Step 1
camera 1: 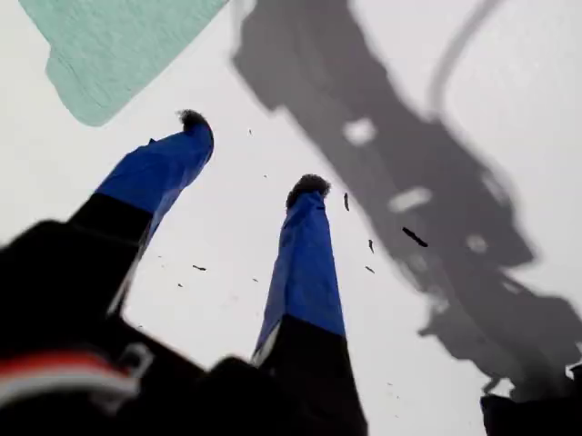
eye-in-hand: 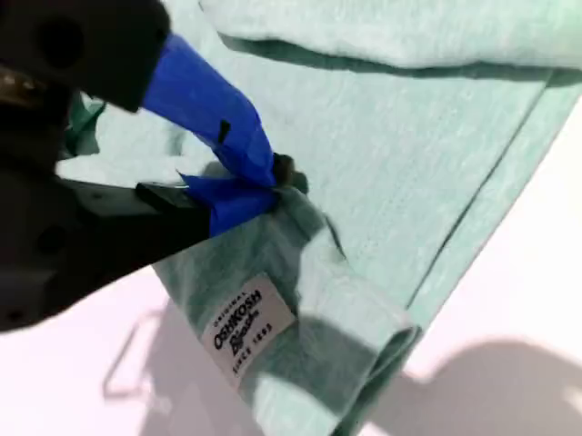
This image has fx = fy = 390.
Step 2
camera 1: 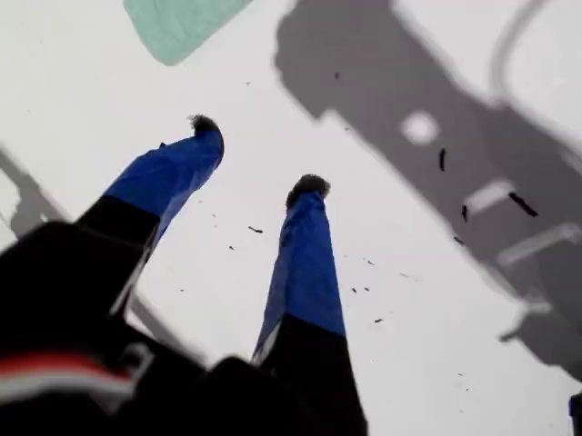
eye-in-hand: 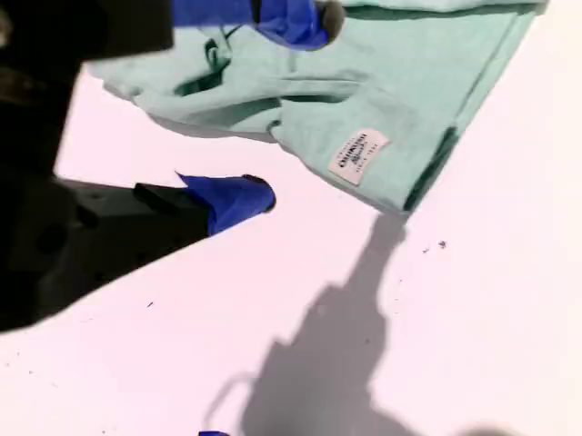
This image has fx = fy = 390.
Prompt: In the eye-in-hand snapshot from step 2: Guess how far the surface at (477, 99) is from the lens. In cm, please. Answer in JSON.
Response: {"estimate_cm": 16.7}

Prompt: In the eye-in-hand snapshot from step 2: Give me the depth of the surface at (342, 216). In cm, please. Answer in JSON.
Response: {"estimate_cm": 19.2}

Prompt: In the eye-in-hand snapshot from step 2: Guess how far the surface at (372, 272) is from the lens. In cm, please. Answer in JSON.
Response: {"estimate_cm": 18.0}

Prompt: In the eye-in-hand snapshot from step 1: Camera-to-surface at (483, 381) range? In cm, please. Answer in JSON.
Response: {"estimate_cm": 8.9}

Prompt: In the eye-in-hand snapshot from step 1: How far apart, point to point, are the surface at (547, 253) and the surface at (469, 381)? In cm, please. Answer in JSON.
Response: {"estimate_cm": 3.6}

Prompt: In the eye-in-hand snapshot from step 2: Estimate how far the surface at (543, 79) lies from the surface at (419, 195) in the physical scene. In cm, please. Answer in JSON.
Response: {"estimate_cm": 6.7}

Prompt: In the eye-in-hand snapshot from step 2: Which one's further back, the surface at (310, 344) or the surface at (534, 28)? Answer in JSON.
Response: {"estimate": "surface at (310, 344)"}

